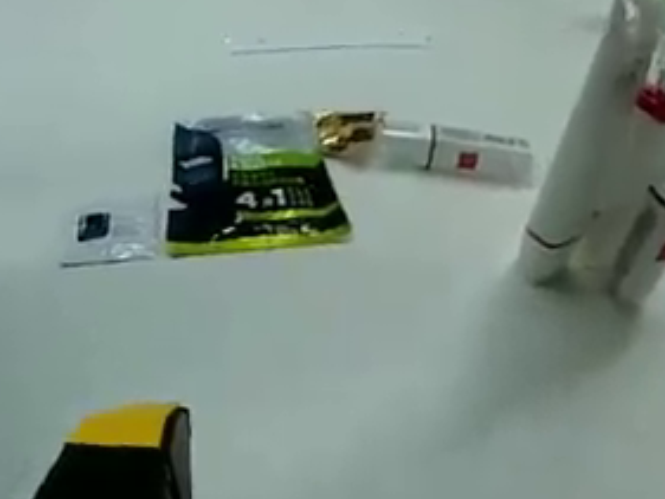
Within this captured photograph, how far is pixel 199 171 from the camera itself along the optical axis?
0.35 m

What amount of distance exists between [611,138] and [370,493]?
0.22 meters

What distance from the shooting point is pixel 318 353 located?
25.4 centimetres

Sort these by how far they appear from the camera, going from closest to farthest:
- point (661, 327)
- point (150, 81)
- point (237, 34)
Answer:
point (661, 327)
point (150, 81)
point (237, 34)

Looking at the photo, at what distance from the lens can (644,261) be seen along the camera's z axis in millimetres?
256

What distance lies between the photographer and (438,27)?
0.69 m

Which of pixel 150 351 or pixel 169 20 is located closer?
pixel 150 351

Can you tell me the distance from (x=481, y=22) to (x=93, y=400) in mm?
782

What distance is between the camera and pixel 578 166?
0.24 metres

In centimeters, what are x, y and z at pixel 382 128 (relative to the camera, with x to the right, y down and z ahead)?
(3.8, -9.5, 38.5)

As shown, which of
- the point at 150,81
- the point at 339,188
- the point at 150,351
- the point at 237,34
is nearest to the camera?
the point at 150,351

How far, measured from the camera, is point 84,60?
1.610 ft

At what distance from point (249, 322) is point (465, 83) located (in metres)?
0.40

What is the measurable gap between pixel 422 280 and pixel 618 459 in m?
0.15

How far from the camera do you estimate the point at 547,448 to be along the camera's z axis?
214mm

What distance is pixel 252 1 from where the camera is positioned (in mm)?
696

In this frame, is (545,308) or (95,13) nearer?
(545,308)

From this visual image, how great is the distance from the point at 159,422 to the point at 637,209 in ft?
0.90

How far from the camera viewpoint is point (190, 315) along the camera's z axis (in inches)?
10.42

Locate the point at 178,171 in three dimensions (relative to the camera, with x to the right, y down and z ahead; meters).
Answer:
(-0.114, -0.053, 0.352)

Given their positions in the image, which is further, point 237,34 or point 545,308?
point 237,34

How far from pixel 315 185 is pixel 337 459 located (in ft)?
0.65

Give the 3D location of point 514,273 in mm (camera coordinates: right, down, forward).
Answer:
(116, 17, 306)
